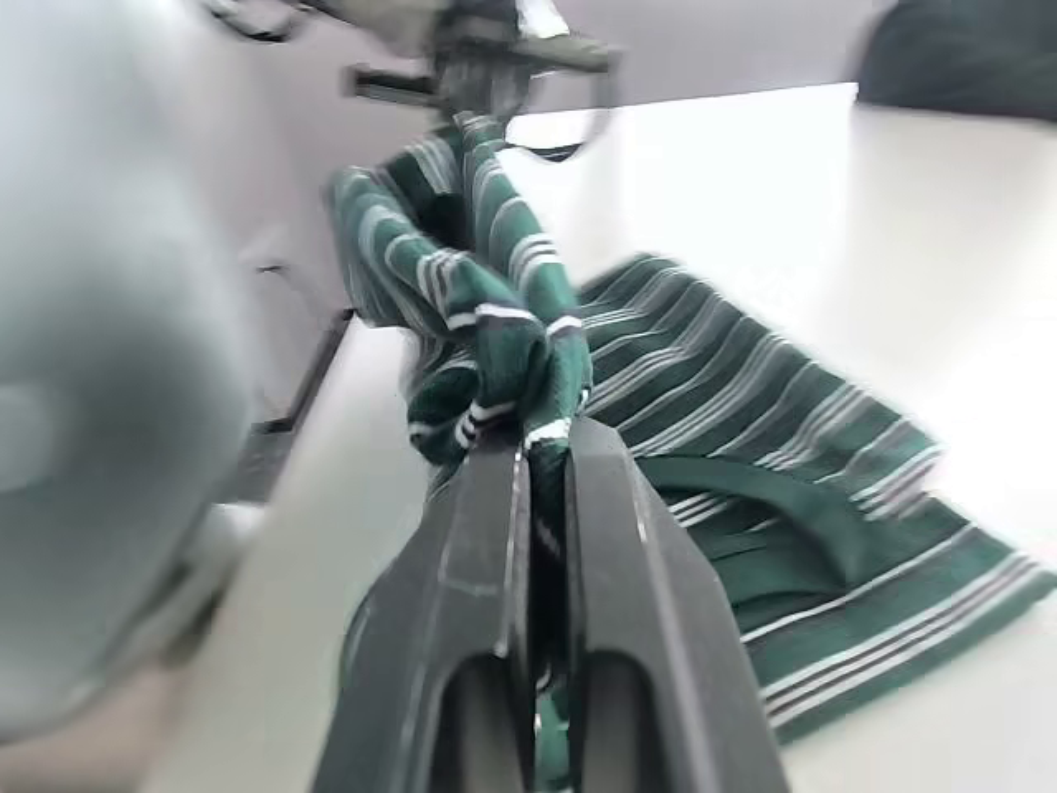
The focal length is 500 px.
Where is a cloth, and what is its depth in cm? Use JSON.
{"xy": [861, 582], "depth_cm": 16.1}
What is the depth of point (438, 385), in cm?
9.4
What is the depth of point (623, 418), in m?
0.225
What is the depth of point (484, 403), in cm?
8.3
